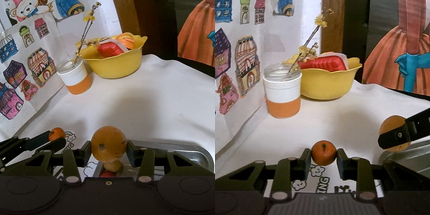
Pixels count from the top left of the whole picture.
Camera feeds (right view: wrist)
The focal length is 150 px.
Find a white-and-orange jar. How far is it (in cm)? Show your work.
Pixel: (282, 95)
Edges: (264, 90), (300, 90)
Size in pixels = 300 - 264 = 36 px
True size: about 7.6 cm
Depth = focal length * true size / size in pixels = 150 * 7.6 / 36 = 31.7 cm
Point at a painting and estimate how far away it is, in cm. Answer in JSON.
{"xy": [412, 53], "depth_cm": 61.0}
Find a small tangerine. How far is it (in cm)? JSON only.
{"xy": [323, 153], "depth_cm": 15.3}
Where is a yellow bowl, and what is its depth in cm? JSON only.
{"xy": [328, 83], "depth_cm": 33.9}
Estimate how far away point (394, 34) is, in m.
0.582
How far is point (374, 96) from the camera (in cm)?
44.0
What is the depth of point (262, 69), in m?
0.286
